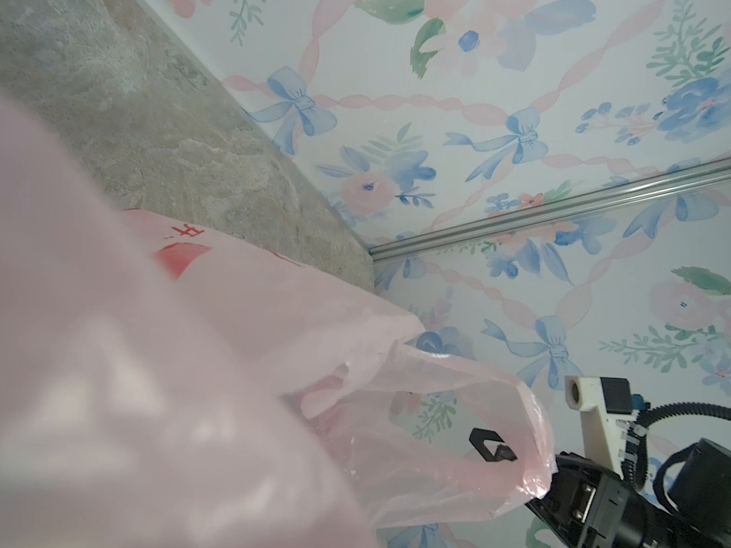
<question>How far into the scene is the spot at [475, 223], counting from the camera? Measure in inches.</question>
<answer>approx. 38.1 in</answer>
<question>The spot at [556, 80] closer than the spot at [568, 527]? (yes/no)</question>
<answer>no</answer>
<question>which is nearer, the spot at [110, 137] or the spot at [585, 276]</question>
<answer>the spot at [110, 137]</answer>
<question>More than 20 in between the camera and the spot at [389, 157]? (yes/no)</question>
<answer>yes</answer>
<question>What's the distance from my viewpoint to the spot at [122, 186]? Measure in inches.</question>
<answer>approx. 13.6 in</answer>
